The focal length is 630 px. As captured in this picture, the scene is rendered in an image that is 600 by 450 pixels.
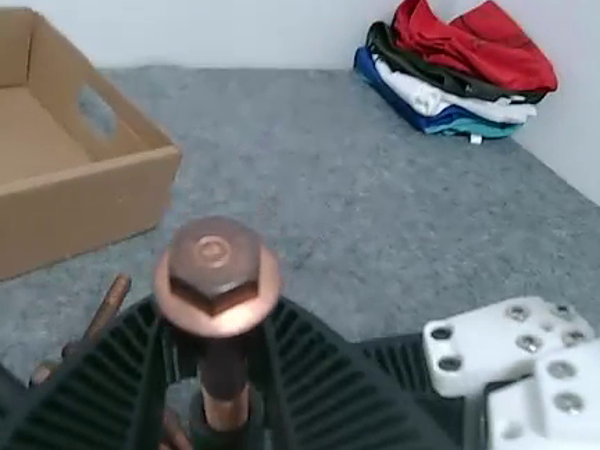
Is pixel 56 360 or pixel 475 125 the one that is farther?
pixel 475 125

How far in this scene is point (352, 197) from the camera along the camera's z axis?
0.54 metres

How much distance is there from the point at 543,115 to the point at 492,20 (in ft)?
0.42

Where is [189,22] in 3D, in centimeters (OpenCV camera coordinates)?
(-10.6, -19.4, 58.8)

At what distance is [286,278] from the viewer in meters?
0.43

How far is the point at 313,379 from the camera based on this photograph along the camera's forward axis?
3.89 inches

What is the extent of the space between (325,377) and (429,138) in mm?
617

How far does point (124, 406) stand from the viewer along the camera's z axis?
0.306 ft

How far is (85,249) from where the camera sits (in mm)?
368

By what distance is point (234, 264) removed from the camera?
0.10 metres

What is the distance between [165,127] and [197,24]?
0.452 feet

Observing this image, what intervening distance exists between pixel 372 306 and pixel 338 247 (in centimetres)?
5.7

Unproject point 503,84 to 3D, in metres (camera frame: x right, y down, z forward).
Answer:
(0.222, -0.155, 0.700)

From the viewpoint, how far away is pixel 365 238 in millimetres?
501

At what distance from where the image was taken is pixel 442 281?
497 millimetres

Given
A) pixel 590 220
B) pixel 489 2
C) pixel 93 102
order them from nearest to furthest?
pixel 93 102
pixel 590 220
pixel 489 2

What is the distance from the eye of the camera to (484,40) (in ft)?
2.43

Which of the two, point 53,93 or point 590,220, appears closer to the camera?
point 53,93

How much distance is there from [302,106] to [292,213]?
189 millimetres

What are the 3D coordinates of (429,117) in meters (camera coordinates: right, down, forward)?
(0.139, -0.116, 0.679)

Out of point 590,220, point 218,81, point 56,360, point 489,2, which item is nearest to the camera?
point 56,360

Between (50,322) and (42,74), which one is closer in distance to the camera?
(50,322)

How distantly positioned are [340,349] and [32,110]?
0.43 meters
